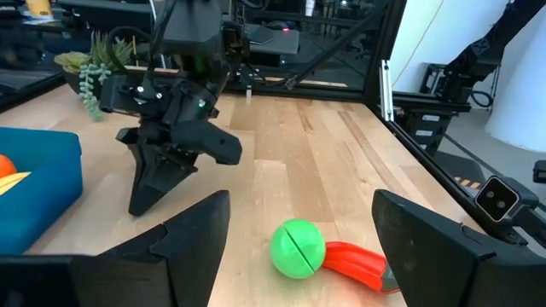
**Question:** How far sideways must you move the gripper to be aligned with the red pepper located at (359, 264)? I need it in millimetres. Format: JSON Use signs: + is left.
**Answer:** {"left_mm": -61}

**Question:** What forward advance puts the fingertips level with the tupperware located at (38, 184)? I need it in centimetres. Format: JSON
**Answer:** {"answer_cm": 12.1}

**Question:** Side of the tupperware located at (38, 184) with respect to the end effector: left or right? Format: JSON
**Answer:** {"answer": "left"}

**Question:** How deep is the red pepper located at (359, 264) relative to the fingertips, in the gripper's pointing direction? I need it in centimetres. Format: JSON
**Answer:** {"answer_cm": 9.3}

